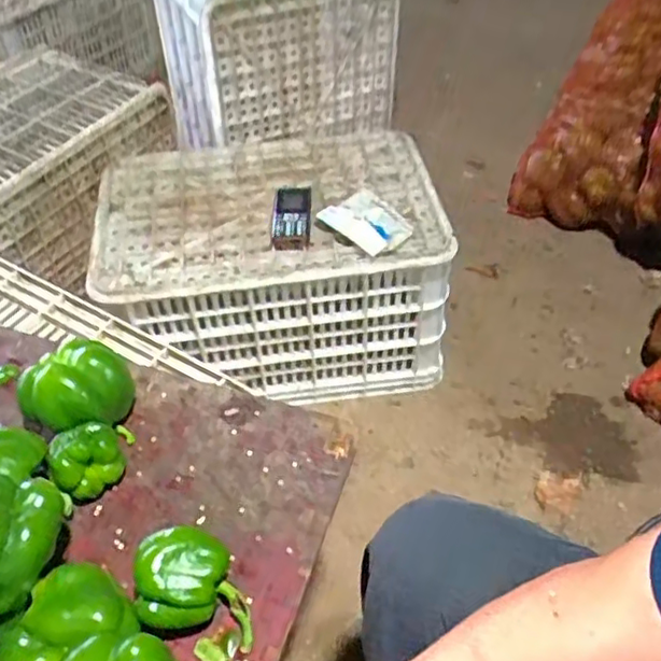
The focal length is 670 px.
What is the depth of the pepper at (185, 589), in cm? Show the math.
Edge pixels: (144, 538), (249, 652)
Physical size ≈ 11.8 cm
Size in the image = sqrt((249 - 144)^2 + (652 - 538)^2) = 155 px
Distance from the camera = focal length * physical size / size in the image = 670 * 11.8 / 155 = 51.0 cm
